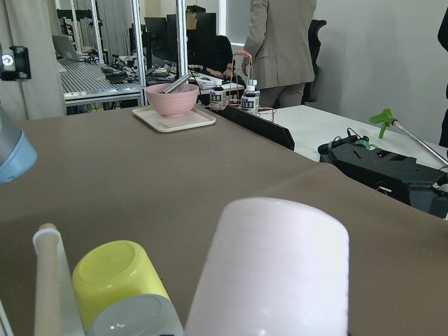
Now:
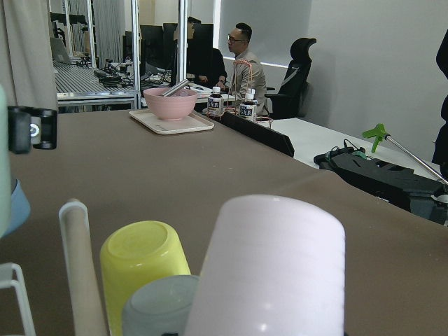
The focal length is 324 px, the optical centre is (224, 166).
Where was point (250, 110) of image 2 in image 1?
[251, 103]
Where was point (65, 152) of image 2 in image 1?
[67, 155]
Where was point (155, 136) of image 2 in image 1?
[156, 134]
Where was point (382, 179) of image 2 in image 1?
[382, 171]
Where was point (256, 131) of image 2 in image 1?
[257, 124]
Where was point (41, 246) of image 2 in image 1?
hidden
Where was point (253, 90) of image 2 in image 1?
[254, 81]
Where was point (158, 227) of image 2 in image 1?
[127, 247]
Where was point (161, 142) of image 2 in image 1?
[163, 140]
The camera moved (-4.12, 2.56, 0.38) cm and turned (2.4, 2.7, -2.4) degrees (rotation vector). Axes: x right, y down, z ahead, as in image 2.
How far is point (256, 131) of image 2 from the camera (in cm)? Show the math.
Same point in image 1: (257, 124)
Lens distortion: small
With the camera's turn undone = (257, 124) rotated by (-2.4, -2.7, 2.4) degrees = (243, 139)
Parallax in x = 243 - 256 = -13 px
Pixels from centre = 243 - 224 = 19 px
Depth = (focal length · move right - pixels from centre · move ahead) / parallax = (324 · (-4.12) - 19 · 0.38) / (-13) = (-1334.88 - 7.22) / (-13) = -1342.1 / (-13) = 103.2 cm
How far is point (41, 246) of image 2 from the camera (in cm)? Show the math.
Same point in image 1: hidden, so can't triangulate
Depth ≈ 47.5 cm
